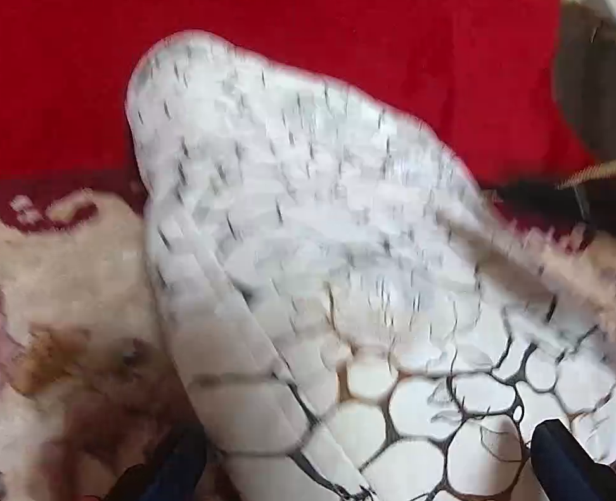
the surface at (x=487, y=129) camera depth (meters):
0.449
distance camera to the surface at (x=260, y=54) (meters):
0.336
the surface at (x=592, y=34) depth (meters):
0.610
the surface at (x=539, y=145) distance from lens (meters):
0.498
